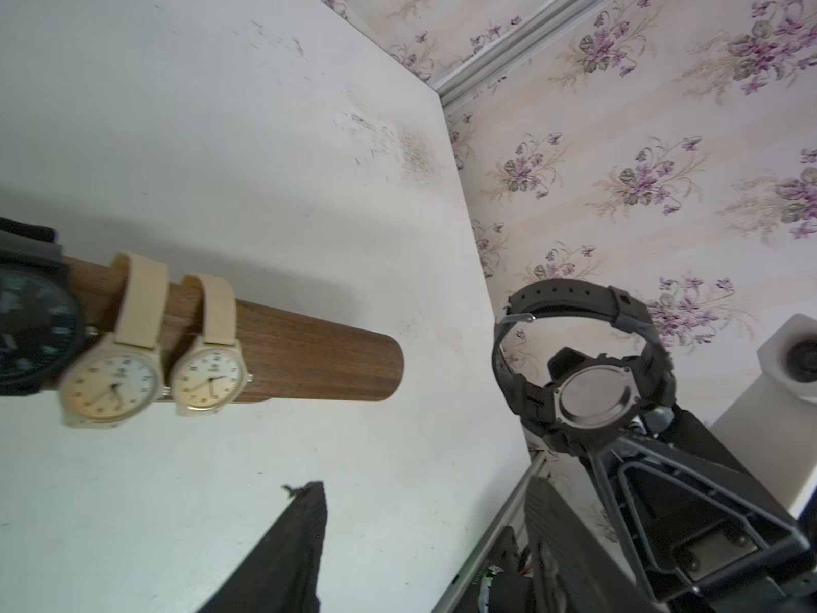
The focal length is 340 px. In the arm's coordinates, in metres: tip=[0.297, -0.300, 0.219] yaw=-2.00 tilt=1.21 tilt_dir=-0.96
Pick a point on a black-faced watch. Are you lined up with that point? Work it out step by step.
Black-faced watch: at (603, 390)
Where the gripper would land if lowered vertically: (156, 494)
Gap right in the image ≈ 0.102 m
Gap up in the image ≈ 0.042 m
Image right, in the arm's axes = (cos(yaw), sin(yaw)) = (cos(-2.00), sin(-2.00)) = (-0.416, -0.909)
Image up, in the arm's axes = (-sin(yaw), cos(yaw)) = (0.909, -0.416)
Move = gap right · image right + gap up · image up = 0.102 · (-0.416, -0.909) + 0.042 · (0.909, -0.416) = (-0.004, -0.110) m
New position = tip + move = (0.297, -0.300) + (-0.004, -0.110) = (0.293, -0.410) m
Distance to move = √((-0.004)² + (-0.110)²) = 0.110 m
Lined up (within 0.02 m)? 0.110 ≥ 0.02, so no
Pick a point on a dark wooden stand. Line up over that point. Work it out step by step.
Dark wooden stand: at (307, 358)
Where the gripper would land if lowered vertically: (156, 494)
Gap right in the image ≈ 0.034 m
Gap up in the image ≈ 0.072 m
Image right, in the arm's axes = (cos(yaw), sin(yaw)) = (cos(-2.00), sin(-2.00)) = (-0.416, -0.909)
Image up, in the arm's axes = (-sin(yaw), cos(yaw)) = (0.909, -0.416)
Move = gap right · image right + gap up · image up = 0.034 · (-0.416, -0.909) + 0.072 · (0.909, -0.416) = (0.051, -0.061) m
New position = tip + move = (0.297, -0.300) + (0.051, -0.061) = (0.348, -0.361) m
Distance to move = √(0.051² + (-0.061)²) = 0.080 m
Lined up already (within 0.02 m)? 0.080 ≥ 0.02, so no
